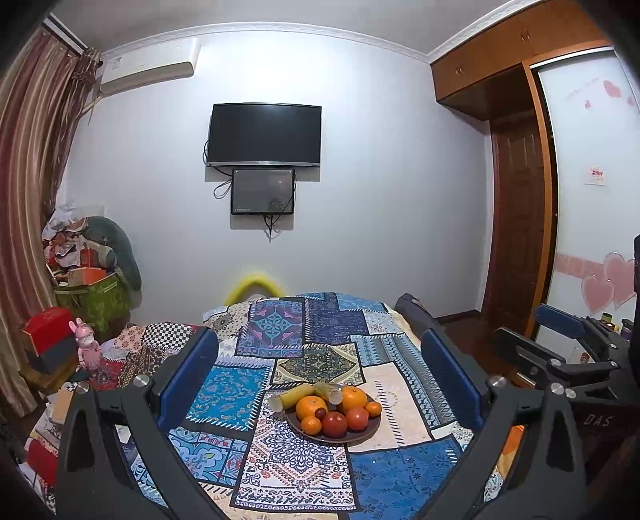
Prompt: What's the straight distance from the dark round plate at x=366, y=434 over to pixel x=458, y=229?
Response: 2.03 meters.

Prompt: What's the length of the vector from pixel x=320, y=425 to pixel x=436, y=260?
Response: 1.87 meters.

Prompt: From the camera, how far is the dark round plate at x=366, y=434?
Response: 0.36 meters.

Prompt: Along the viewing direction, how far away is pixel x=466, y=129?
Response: 1.80 meters.

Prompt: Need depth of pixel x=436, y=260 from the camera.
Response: 1.93 meters.

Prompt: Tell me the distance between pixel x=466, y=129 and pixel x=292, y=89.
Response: 1.62 meters.

